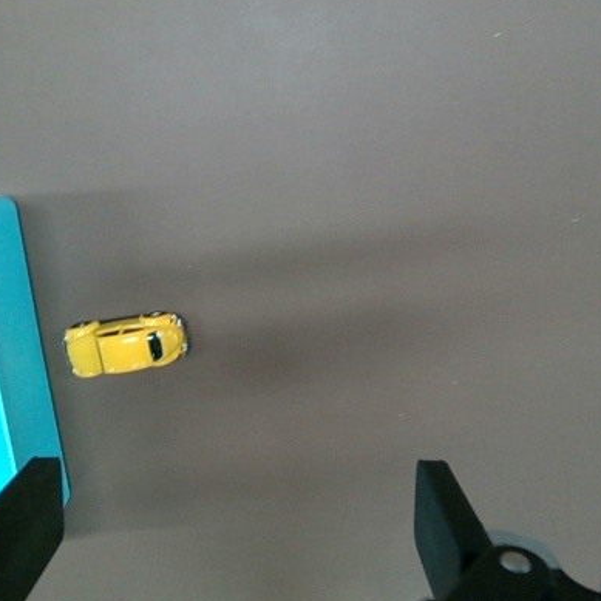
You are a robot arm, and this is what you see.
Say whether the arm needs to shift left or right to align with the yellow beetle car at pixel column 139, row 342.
left
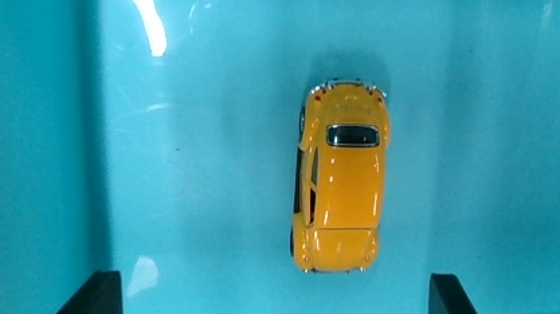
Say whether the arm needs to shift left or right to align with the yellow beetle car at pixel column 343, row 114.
right
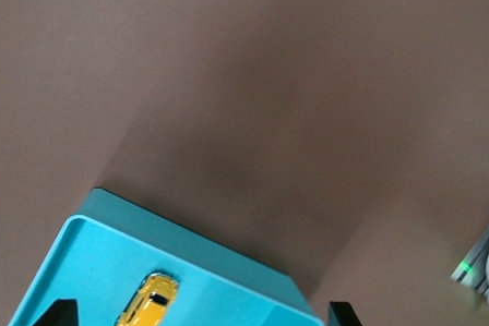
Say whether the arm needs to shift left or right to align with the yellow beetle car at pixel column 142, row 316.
left
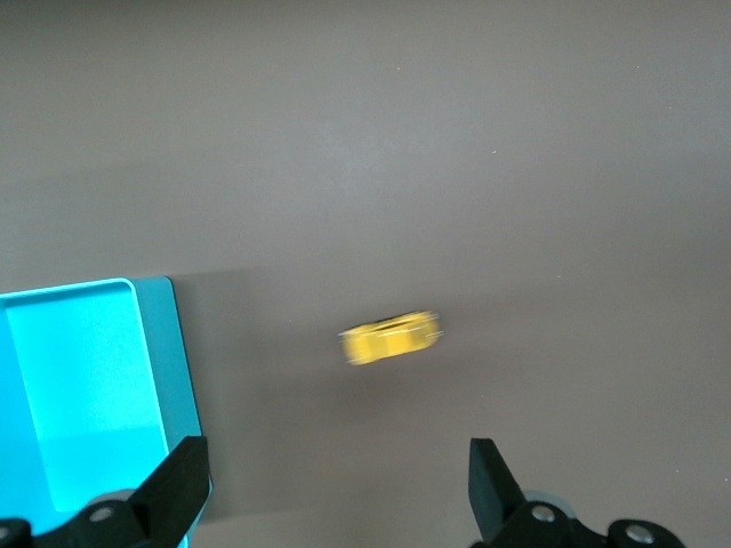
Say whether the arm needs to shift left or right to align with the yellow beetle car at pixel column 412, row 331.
right
